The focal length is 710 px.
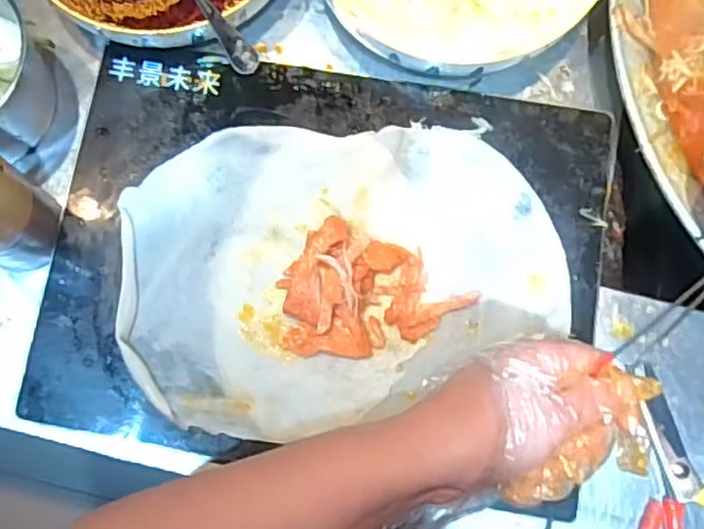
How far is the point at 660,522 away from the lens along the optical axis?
0.528m

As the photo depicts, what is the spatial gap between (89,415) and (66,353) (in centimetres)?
4.7

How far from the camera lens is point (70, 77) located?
56.9 centimetres

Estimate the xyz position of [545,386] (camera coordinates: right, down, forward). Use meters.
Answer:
(0.088, 0.056, 0.344)

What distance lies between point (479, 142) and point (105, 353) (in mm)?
321

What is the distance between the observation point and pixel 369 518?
340mm

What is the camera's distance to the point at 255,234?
522mm

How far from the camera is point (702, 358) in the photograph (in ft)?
1.831

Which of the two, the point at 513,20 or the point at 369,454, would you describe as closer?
the point at 369,454

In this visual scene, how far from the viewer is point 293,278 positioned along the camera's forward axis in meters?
0.506

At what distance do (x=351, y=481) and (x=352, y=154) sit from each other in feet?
0.888

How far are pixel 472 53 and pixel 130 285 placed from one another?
11.99 inches

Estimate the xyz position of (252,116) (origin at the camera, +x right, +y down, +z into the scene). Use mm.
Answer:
(-80, -115, 540)

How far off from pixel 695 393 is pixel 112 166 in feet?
1.535

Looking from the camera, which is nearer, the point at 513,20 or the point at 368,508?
the point at 368,508

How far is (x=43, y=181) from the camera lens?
559 millimetres

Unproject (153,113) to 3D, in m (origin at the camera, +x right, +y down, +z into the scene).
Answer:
(-0.157, -0.118, 0.537)

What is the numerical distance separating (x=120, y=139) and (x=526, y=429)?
0.370m

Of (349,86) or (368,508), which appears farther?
(349,86)

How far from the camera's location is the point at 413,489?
0.336 meters

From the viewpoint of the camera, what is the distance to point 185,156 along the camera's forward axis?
0.527 metres
